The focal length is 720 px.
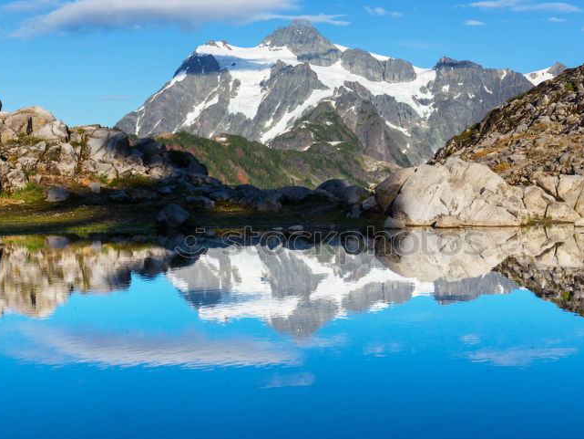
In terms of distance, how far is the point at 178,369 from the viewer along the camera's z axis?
1785 cm

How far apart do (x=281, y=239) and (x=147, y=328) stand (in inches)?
1403

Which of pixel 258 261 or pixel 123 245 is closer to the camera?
pixel 258 261

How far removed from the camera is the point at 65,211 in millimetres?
75785

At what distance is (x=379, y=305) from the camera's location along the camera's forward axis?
26.7m

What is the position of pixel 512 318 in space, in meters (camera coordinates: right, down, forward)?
(7.39, 3.30, 23.76)

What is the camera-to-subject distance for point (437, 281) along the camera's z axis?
32552 millimetres

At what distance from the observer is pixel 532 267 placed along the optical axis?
120 feet

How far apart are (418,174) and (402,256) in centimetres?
3113

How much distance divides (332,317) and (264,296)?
5.13m

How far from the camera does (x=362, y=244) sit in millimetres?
53393

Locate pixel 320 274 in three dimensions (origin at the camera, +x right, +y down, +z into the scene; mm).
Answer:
(1406, 2706, 35557)

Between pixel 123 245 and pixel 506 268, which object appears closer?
pixel 506 268

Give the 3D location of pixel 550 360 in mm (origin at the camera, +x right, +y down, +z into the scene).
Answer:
(6637, 3598, 18104)

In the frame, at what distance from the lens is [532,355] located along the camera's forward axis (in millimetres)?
18652

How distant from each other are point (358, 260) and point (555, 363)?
24175mm

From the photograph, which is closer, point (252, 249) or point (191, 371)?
point (191, 371)

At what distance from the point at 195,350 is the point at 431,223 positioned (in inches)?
2148

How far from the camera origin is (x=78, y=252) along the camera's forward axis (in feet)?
153

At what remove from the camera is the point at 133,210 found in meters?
77.4

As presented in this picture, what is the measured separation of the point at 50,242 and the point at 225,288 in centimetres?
2708

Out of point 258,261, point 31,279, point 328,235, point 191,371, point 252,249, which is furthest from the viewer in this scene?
point 328,235

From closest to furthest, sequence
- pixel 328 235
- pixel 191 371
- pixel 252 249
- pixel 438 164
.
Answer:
pixel 191 371 → pixel 252 249 → pixel 328 235 → pixel 438 164
